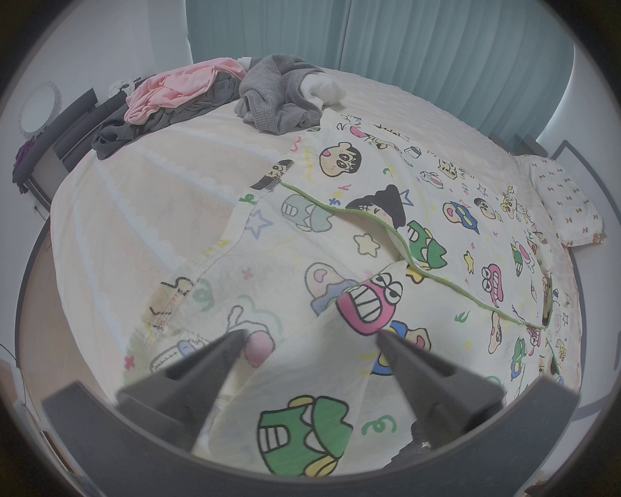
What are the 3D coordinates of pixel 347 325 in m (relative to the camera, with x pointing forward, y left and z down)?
(0.087, -0.021, 0.043)

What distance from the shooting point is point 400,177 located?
0.156m

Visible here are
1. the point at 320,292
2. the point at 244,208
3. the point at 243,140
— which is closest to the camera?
the point at 320,292

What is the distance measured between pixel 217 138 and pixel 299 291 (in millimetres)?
249

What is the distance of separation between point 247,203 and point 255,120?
0.145 metres

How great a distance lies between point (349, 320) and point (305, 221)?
3.30 inches

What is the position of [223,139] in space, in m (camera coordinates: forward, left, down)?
(0.199, 0.123, -0.156)

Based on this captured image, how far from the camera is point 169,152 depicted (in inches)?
7.24

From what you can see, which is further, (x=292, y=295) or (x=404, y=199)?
(x=404, y=199)

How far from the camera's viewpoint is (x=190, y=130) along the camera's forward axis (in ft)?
0.707

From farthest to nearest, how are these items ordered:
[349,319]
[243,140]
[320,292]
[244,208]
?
[243,140], [244,208], [320,292], [349,319]

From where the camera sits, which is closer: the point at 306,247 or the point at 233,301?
the point at 233,301

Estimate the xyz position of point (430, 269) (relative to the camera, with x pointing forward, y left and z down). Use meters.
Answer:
(0.111, -0.092, 0.016)

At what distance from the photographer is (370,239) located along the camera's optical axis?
13.4 centimetres

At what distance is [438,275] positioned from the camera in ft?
0.359

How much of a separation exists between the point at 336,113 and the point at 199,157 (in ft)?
0.667

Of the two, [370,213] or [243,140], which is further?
[243,140]

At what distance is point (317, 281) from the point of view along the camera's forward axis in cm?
11.4

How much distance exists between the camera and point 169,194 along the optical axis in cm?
14.3

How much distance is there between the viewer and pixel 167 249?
0.373ft

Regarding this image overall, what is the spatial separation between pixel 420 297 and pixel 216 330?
13.6cm

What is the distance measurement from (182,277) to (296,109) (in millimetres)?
257

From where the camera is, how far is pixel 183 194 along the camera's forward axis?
0.475ft
